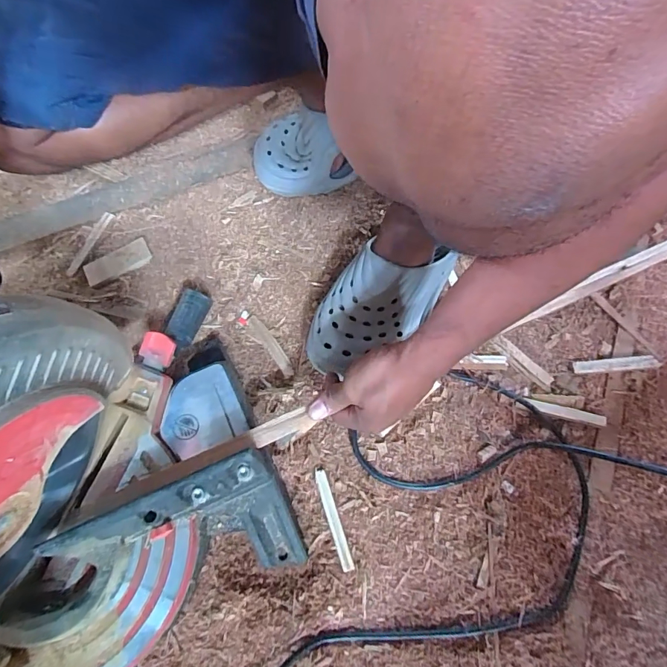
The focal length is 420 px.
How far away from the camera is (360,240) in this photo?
0.604 meters

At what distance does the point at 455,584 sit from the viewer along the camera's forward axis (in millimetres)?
470

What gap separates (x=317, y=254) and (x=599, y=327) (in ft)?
1.303

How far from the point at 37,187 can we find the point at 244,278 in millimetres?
356

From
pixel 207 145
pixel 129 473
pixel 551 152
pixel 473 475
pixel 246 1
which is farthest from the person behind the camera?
pixel 207 145

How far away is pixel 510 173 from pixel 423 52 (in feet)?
0.131

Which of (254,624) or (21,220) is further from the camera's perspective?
(21,220)

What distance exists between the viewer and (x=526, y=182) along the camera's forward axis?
0.393 feet

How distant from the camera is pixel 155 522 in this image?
39.8 centimetres

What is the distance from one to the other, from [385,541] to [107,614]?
0.286 metres

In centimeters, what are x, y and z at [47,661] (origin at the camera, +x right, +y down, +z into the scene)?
(-26.1, 29.9, 38.5)

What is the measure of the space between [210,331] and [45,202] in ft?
1.084

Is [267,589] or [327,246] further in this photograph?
[327,246]

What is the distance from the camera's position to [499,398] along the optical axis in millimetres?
542

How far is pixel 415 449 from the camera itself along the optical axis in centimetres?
51.0

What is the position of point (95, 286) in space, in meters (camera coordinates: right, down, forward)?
(-0.320, -0.063, 0.569)

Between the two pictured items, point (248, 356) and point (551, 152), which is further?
point (248, 356)

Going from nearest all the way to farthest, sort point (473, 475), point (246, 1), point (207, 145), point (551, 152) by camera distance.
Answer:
point (551, 152) < point (246, 1) < point (473, 475) < point (207, 145)

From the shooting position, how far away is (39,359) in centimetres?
27.3

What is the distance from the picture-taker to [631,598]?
460 millimetres

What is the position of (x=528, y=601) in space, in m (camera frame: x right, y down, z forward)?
(0.212, 0.291, 0.459)

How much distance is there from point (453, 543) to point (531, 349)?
26.2 centimetres

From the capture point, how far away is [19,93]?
14.64 inches
